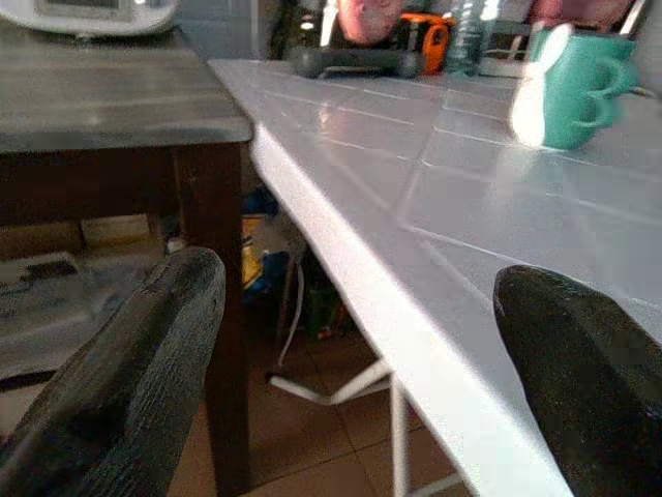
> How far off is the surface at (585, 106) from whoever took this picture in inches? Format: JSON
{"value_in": 13.3}
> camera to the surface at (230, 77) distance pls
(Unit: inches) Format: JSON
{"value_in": 20.0}
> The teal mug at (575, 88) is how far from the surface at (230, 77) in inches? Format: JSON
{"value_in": 14.6}
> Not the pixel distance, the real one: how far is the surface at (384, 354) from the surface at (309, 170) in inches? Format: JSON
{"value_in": 5.5}
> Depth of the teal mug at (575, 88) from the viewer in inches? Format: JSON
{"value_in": 13.1}
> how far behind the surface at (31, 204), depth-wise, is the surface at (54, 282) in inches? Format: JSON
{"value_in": 18.5}
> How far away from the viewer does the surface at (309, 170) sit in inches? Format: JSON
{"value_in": 11.1}
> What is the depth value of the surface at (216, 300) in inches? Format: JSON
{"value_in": 3.7}
